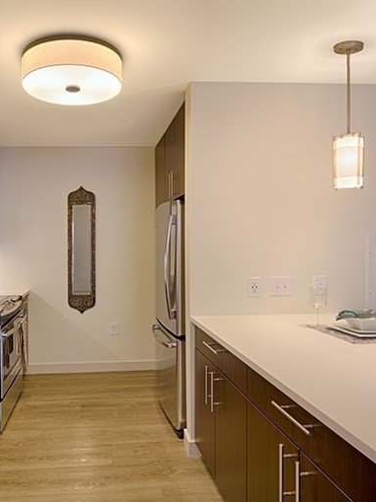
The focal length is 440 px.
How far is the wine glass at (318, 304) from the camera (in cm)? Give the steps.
Opposite edges: (317, 283), (317, 325)
True size ~ 23.2 cm
Apparent size = 325 - 283 = 42 px
Distance from the camera = focal length * true size / apparent size = 440 * 23.2 / 42 = 243.0 cm
